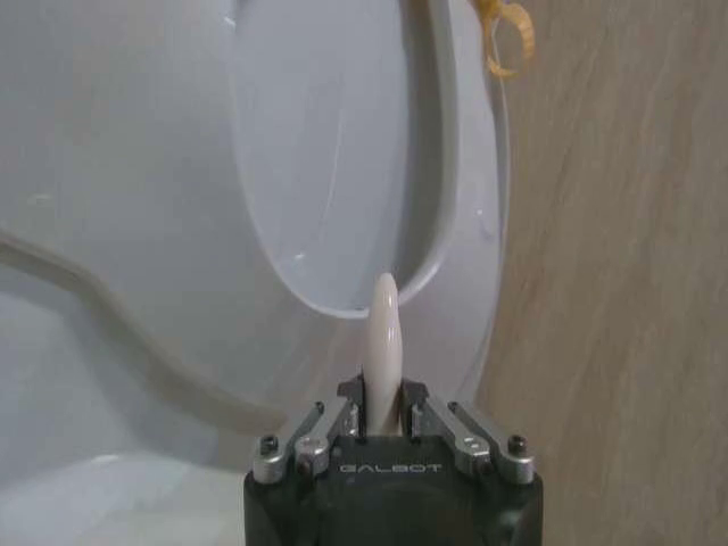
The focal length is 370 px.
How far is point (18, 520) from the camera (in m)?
0.170
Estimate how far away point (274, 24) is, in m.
0.260
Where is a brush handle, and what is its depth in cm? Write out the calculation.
Location: (385, 353)
Endpoints: (364, 354), (403, 354)
Size in pixels = 403 - 364 = 39 px
Actual size ≈ 1.9 cm
Distance from the camera = focal length · actual size / size in pixels = 370 · 1.9 / 39 = 18.0 cm
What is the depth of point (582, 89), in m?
0.690
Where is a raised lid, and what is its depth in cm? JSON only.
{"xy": [124, 171], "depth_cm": 16.3}
